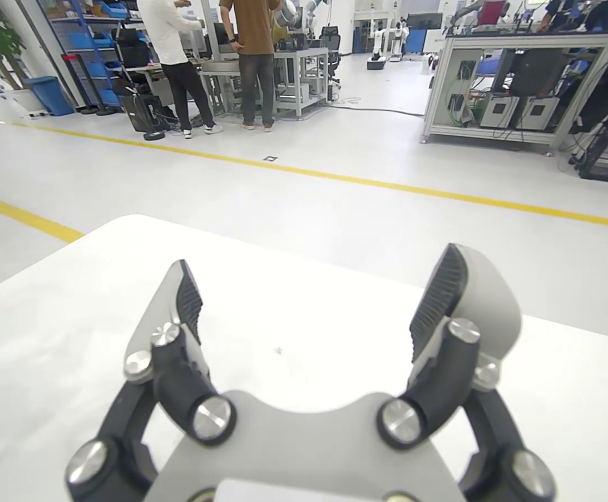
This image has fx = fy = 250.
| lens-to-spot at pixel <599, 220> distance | 5.0 ft. |
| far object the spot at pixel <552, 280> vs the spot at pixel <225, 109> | The spot at pixel <225, 109>. |
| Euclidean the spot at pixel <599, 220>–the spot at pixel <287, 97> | 11.8 ft. |
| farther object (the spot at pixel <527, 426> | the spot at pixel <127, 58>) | The spot at pixel <127, 58>. |
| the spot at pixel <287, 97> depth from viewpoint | 11.7 ft. |
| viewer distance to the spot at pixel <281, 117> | 11.9 ft. |
